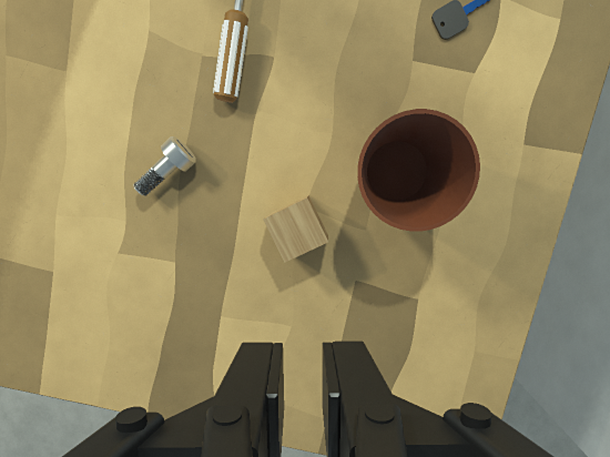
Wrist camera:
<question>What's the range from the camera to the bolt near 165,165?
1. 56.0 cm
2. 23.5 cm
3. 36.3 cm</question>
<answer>3. 36.3 cm</answer>
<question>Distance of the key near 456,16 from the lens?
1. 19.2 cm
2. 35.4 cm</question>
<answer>2. 35.4 cm</answer>
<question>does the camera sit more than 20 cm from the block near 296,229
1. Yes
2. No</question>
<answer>1. Yes</answer>
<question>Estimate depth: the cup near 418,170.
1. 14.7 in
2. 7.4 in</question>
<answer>1. 14.7 in</answer>
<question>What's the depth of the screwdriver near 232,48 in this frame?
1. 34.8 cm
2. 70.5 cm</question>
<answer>1. 34.8 cm</answer>
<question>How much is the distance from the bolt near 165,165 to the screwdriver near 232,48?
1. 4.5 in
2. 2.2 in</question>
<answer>1. 4.5 in</answer>
